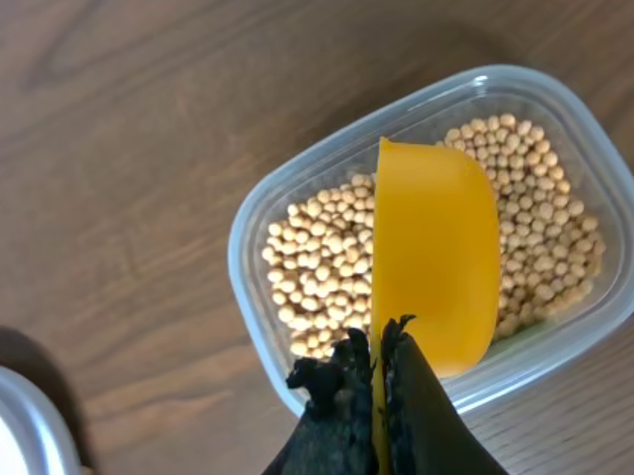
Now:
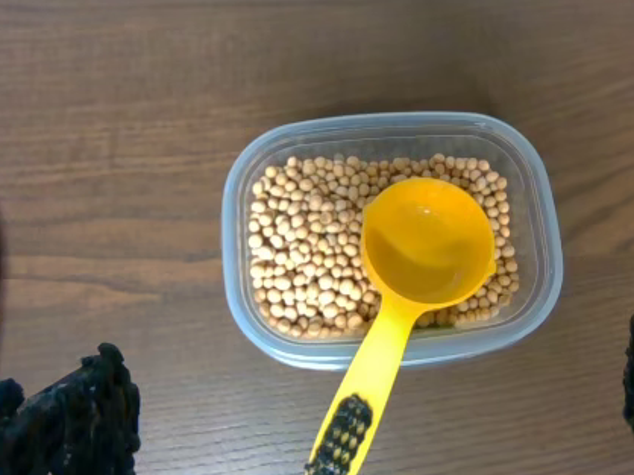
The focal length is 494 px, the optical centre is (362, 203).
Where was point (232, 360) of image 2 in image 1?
hidden
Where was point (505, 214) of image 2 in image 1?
[556, 166]
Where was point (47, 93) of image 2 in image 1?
[54, 230]
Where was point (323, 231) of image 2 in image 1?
[354, 271]
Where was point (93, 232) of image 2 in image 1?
[145, 350]
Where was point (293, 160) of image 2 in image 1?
[293, 207]
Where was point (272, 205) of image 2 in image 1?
[290, 266]
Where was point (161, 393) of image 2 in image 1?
out of view
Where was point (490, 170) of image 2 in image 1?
[518, 122]
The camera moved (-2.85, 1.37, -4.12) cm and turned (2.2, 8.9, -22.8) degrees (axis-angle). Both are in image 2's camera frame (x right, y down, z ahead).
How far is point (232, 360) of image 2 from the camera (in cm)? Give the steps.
Match in image 1: hidden, so can't triangulate
Depth ≈ 28.7 cm
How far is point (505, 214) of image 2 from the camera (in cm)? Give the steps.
Match in image 1: (556, 166)
Lens distortion: small
Without the rotation = (556, 166) rotated by (-2.2, -8.9, 22.8) degrees = (469, 246)
Parallax in x = 469 − 505 = -36 px
Pixels from centre = 469 − 362 = 107 px
Depth = (focal length × move right − pixels from centre × move ahead) / parallax = (494 × (-2.85) − 107 × (-4.12)) / (-36) = (-1407.9 − (-440.84)) / (-36) = -967.06 / (-36) = 26.9 cm
